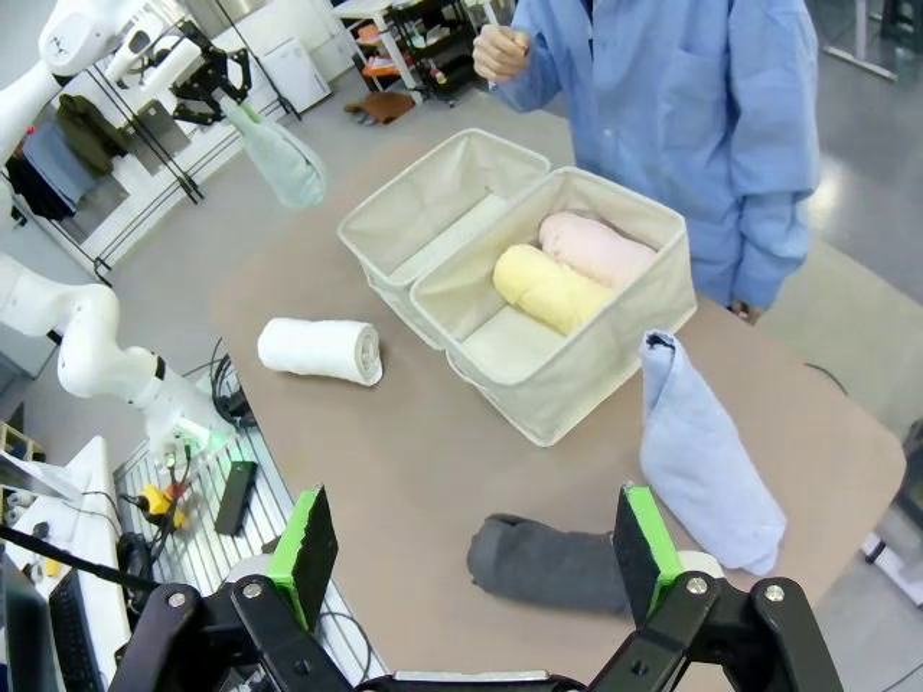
Does the white roll at (320, 351) measure under 0.2 m across? -> Yes.
Using the dark grey roll at (548, 562) as the baseline, is the white roll at (320, 351) farther from the camera or closer to it? -> Farther.
The dark grey roll at (548, 562) stays put; if you carried the grey-green triangle-fold towel at (281, 154) there, would you move it right or left across the image? -> Right.
Measured against the white roll at (320, 351), does the dark grey roll at (548, 562) sit left or right in the frame? -> Right.
